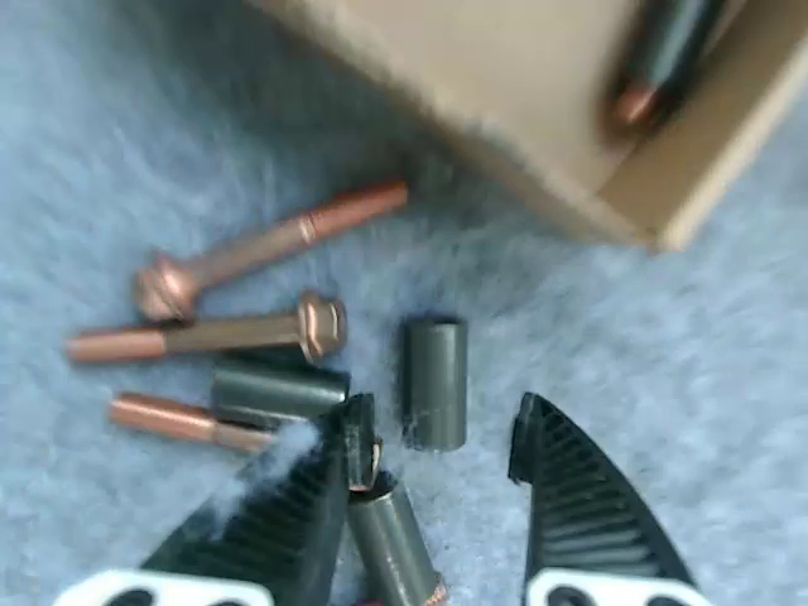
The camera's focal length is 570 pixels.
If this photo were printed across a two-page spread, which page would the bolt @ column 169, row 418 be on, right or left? left
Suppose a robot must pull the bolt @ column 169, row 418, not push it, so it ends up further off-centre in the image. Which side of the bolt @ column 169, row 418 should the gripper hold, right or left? left
